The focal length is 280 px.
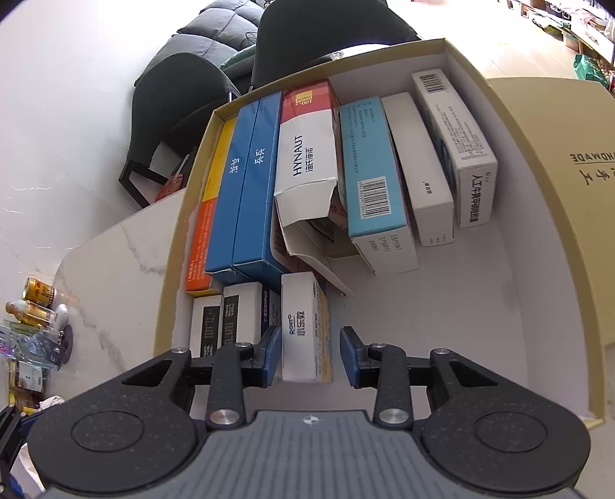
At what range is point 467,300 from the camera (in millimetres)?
201

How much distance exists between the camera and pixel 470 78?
0.158m

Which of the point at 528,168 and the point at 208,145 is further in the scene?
the point at 208,145

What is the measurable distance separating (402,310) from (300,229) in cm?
10.5

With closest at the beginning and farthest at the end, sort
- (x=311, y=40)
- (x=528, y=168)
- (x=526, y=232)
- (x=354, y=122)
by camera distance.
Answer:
(x=528, y=168)
(x=526, y=232)
(x=354, y=122)
(x=311, y=40)

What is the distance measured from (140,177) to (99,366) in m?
0.801

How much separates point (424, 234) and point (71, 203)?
3.109 feet

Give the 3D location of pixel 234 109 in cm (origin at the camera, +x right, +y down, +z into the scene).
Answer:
(-7.6, -15.6, 25.0)

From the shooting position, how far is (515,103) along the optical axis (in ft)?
0.660

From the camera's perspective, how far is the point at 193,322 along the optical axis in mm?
186

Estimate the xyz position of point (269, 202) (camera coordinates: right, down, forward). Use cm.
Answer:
(-2.6, -4.1, 18.0)

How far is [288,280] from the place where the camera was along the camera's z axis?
0.585 ft

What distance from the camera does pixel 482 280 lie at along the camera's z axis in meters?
0.201

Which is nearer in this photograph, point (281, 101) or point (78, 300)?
point (281, 101)

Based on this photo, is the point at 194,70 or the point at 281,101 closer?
the point at 281,101

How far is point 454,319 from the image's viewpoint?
200mm

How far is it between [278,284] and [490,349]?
164mm

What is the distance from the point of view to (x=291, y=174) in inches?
7.14

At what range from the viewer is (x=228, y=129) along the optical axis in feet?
0.813

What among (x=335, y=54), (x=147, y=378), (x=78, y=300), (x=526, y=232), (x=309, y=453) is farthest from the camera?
(x=335, y=54)

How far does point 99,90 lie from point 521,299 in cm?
130.7

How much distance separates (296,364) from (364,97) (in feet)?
0.789

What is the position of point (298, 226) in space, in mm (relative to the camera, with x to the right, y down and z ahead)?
(-7, -25, 182)
